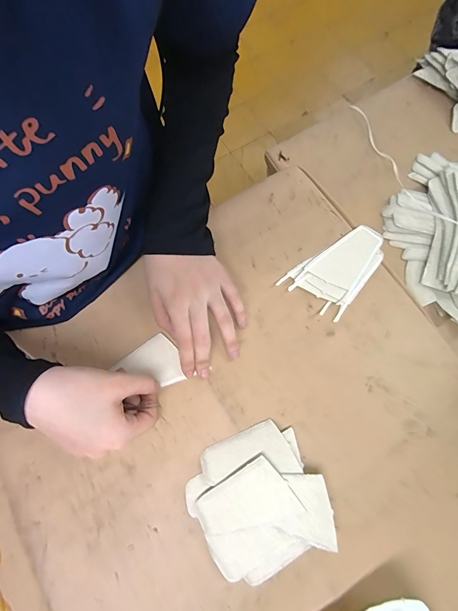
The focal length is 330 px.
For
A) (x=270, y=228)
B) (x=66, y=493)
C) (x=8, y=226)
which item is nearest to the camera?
(x=8, y=226)

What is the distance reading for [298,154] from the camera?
46.0 cm

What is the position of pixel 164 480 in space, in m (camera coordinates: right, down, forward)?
(-0.062, 0.169, 0.316)

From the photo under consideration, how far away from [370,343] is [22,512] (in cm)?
37.9

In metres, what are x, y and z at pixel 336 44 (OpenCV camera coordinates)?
(0.467, -1.138, 1.428)

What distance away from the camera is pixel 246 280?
1.233 ft

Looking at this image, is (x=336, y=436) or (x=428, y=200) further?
(x=428, y=200)

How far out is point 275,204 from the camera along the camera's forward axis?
403mm

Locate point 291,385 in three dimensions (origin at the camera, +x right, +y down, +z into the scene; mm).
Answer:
(65, 84, 342)

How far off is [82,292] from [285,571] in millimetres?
337

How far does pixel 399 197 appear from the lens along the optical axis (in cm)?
42.6

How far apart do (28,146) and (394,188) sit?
0.42 meters

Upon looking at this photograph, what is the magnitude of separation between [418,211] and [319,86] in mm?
1233

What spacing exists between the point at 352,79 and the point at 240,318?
144.6 cm

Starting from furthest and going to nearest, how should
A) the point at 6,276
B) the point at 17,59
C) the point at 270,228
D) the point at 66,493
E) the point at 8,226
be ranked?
the point at 270,228
the point at 66,493
the point at 6,276
the point at 8,226
the point at 17,59

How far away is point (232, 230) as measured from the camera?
0.39m

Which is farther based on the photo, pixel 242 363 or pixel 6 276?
pixel 242 363

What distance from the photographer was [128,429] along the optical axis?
0.932 ft

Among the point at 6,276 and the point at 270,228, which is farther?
the point at 270,228

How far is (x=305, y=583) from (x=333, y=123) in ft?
1.79

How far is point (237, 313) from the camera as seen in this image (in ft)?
1.15

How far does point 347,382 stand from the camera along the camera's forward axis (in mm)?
343

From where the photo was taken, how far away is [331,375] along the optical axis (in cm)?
34.5
